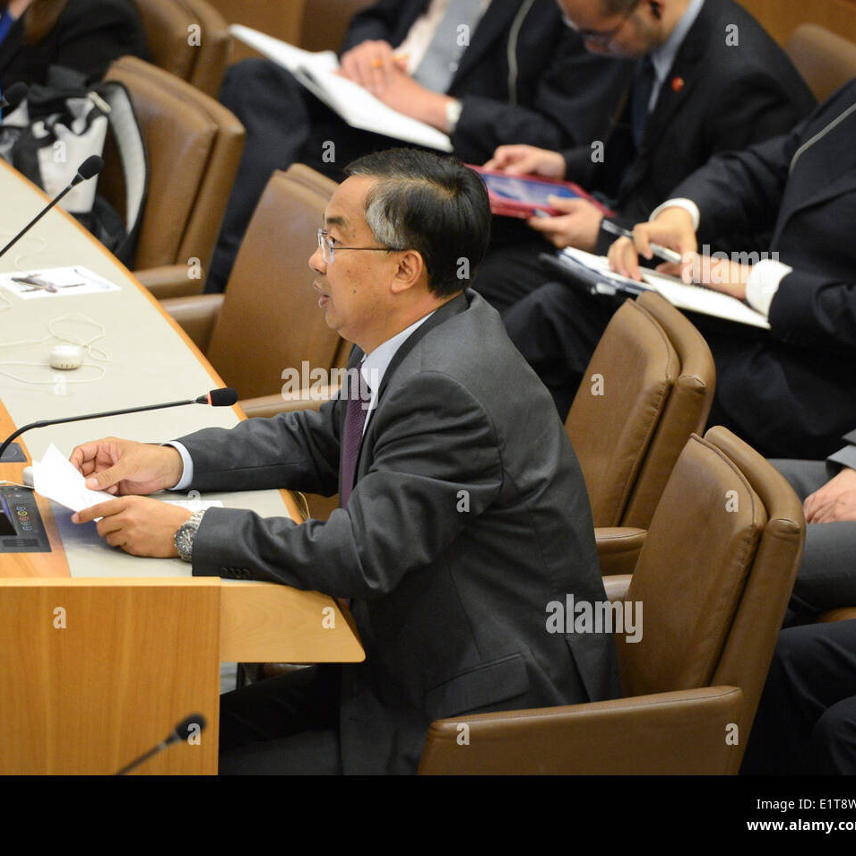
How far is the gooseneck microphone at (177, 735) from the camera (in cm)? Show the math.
Edges: (121, 775), (202, 715)
Physical span across the line of sight ~ 12.6 cm
Apparent span = sqrt((202 - 121)**2 + (775 - 715)**2) = 101 px
Focal length ~ 2750 px
Distance = focal length * physical span / apparent span = 2750 * 12.6 / 101 = 343.1 cm
